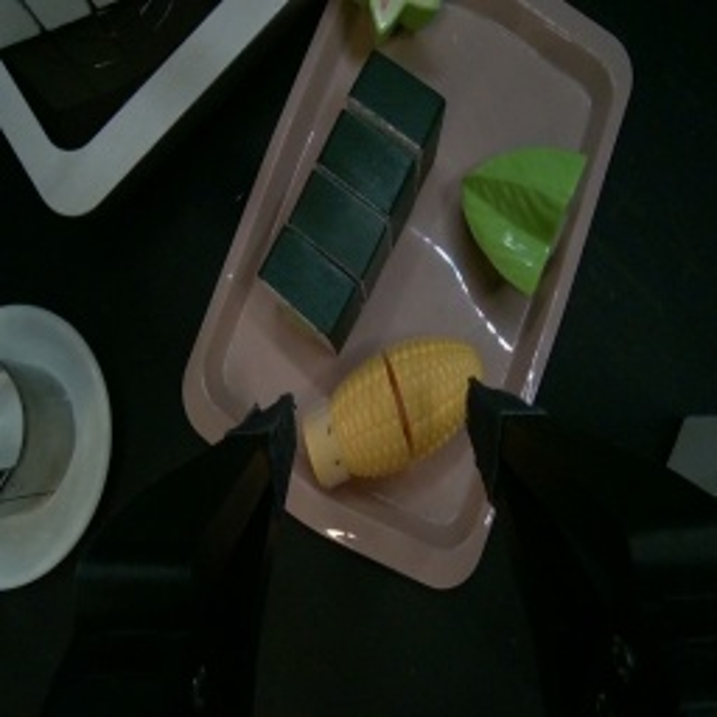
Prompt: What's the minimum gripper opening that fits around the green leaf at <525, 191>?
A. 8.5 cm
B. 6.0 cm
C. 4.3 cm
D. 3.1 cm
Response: C

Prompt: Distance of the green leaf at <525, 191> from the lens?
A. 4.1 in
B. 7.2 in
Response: B

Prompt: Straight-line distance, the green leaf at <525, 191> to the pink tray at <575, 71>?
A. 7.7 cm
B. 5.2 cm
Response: A

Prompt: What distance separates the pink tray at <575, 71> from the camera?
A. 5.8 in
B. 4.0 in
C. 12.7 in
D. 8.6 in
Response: D

